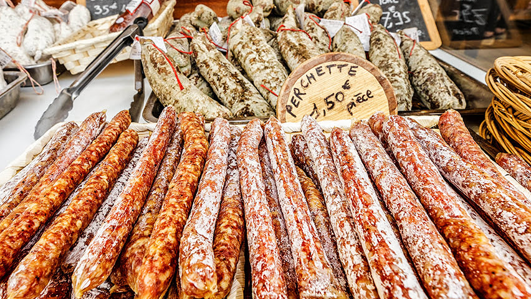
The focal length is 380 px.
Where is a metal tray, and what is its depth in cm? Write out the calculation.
Pixel: (462, 82)
Edges: (143, 112), (492, 94)
Apparent size = sqrt((492 - 143)^2 + (112 - 94)^2) = 349 px
True size: about 52.3 cm
Depth = focal length * true size / apparent size = 380 * 52.3 / 349 = 56.9 cm
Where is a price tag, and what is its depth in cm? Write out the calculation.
Pixel: (335, 90)
Edges: (280, 93), (391, 87)
Apparent size = sqrt((391 - 280)^2 + (93 - 87)^2) = 111 px
True size: about 13.0 cm
Depth = focal length * true size / apparent size = 380 * 13.0 / 111 = 44.5 cm
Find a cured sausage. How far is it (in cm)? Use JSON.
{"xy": [263, 253], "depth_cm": 26.2}
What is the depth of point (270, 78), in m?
0.538
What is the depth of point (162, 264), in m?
0.252
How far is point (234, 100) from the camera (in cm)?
51.9
